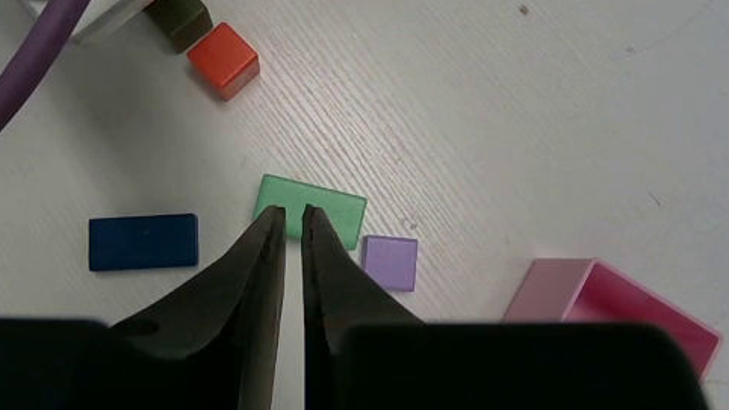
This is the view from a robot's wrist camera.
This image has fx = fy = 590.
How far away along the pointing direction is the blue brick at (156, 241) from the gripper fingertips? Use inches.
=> 3.6 inches
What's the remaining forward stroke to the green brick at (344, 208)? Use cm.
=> 10.2 centimetres
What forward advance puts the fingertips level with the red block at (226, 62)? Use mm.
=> 171 millimetres
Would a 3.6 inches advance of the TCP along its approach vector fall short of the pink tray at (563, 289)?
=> no
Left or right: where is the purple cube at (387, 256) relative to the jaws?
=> right
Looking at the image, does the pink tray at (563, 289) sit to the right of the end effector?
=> yes
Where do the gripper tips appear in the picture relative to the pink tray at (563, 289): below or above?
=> above
